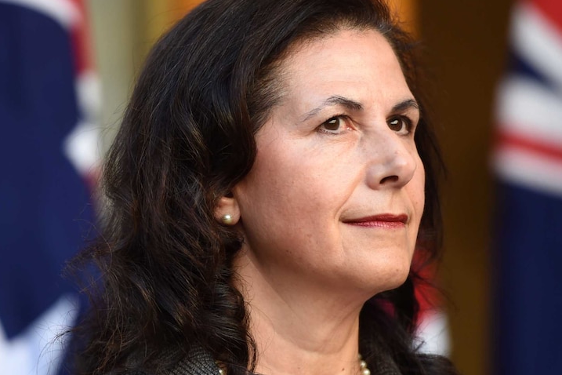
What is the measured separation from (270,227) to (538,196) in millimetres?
2576

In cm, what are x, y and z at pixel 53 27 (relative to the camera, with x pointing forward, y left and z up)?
(512, 66, 46)

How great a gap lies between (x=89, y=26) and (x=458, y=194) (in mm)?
2092

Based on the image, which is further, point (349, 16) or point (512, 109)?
point (512, 109)

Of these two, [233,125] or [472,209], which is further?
[472,209]

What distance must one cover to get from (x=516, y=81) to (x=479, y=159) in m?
1.75

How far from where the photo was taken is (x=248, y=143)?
3.54m

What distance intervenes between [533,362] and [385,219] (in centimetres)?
248

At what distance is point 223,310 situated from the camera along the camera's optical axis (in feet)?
11.7

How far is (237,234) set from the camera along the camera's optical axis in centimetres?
370

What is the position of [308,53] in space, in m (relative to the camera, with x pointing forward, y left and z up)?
(3.63, -0.06, 0.27)

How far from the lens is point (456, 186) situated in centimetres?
781

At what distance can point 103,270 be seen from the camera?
12.3ft

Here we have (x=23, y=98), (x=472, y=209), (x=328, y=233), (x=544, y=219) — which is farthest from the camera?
(x=472, y=209)

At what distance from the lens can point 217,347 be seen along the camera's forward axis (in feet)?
11.6

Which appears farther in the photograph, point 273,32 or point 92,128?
point 92,128

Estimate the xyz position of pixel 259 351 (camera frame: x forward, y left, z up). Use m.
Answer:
(3.64, 0.04, -0.34)

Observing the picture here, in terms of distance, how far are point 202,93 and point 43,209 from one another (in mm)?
1530

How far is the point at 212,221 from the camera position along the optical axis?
3.61m

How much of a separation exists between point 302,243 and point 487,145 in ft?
14.7

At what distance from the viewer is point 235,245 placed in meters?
3.71

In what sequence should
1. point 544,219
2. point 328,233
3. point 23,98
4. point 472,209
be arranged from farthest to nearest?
point 472,209
point 544,219
point 23,98
point 328,233

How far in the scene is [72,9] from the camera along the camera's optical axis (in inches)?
207
